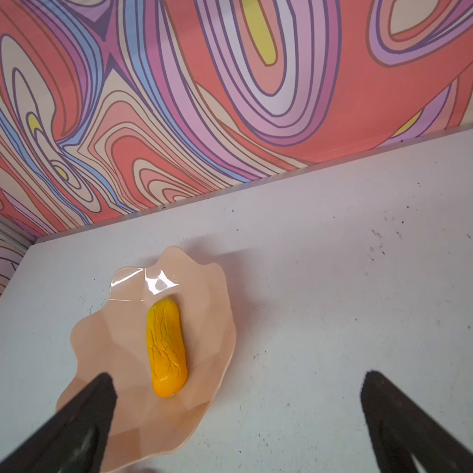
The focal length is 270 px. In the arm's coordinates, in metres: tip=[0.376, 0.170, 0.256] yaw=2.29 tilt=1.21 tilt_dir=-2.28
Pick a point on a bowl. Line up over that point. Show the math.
Bowl: pixel (100, 339)
Where the gripper would land: (319, 445)
Offset right in the image ~ -0.284 m
Offset up in the image ~ 0.125 m
Image right, in the arm's axes = (cos(yaw), sin(yaw)) = (cos(2.29), sin(2.29)) = (-0.659, 0.752)
Image up, in the arm's axes = (-sin(yaw), cos(yaw)) = (-0.752, -0.659)
Move = offset right * image right + offset up * image up = -0.284 * (-0.659, 0.752) + 0.125 * (-0.752, -0.659) = (0.093, -0.296) m
Goal = tip + move = (0.376, 0.170) + (0.093, -0.296) = (0.469, -0.126) m
Length of the move = sqrt(0.093**2 + (-0.296)**2) = 0.310 m
Lined up to begin with (within 0.02 m)? 0.310 >= 0.02, so no
